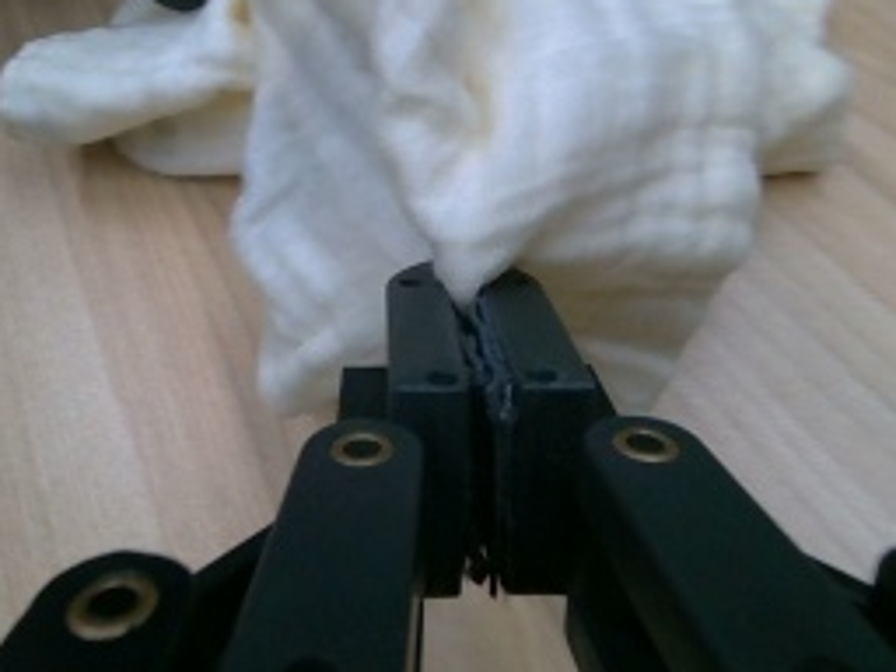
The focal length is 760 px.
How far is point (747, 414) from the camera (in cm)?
13.1
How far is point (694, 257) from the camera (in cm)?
9.9
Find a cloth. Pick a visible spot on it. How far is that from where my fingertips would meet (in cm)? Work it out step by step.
Where the fingertips would meet: at (451, 313), depth ≈ 11.2 cm
Cloth: at (523, 75), depth ≈ 9.4 cm
Ahead = object depth − fingertip depth = 9.4 − 11.2 = -1.8 cm
Right of the fingertips ≈ 0.7 cm
Down from the fingertips ≈ -3.0 cm
Total distance = √(ahead² + right² + down²) = √((-1.8)² + 0.7² + (-3.0)²) = 3.6 cm
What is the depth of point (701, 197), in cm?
9.8
